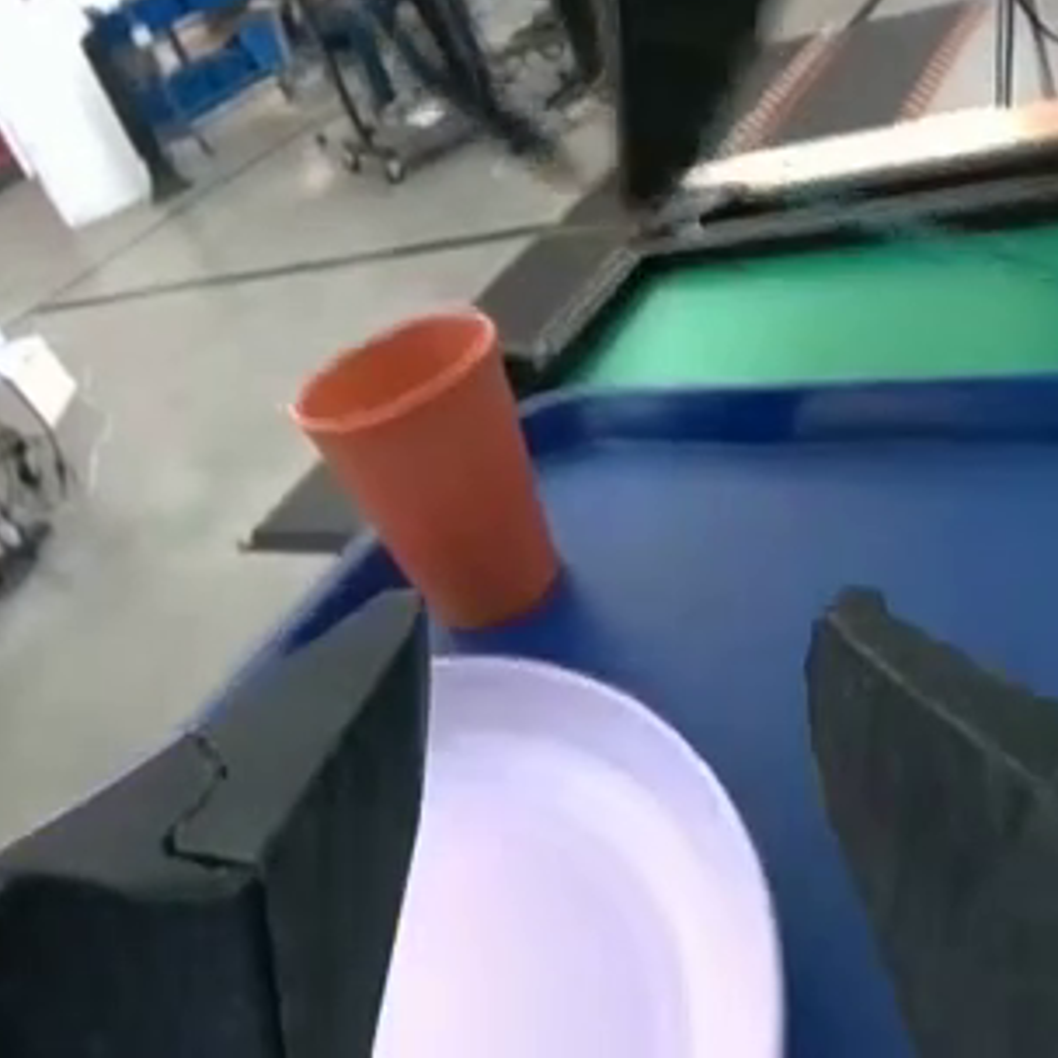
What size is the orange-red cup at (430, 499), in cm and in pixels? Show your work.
True size: about 12.5 cm
Edges: (384, 333), (467, 631)
Size in the image = sqrt((467 - 384)^2 + (631 - 333)^2) = 309 px
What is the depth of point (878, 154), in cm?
68.2
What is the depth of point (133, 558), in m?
2.63
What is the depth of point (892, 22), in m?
3.46
